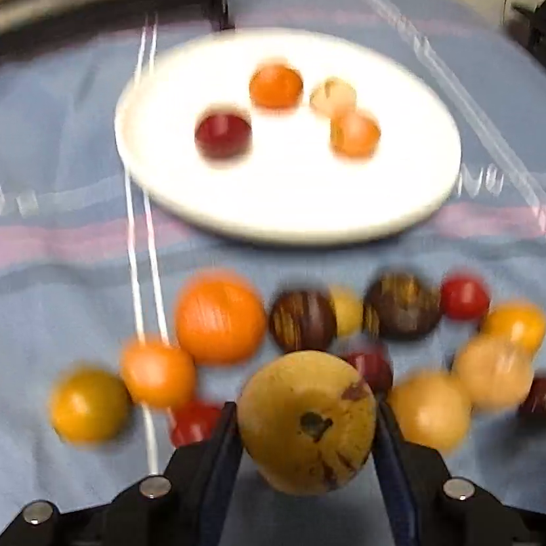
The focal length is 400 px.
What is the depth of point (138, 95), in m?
0.258
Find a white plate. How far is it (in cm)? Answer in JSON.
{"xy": [292, 193], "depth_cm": 25.8}
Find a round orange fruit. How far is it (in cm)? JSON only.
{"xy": [219, 317], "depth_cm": 18.0}
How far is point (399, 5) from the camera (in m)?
0.442
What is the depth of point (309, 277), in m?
0.234
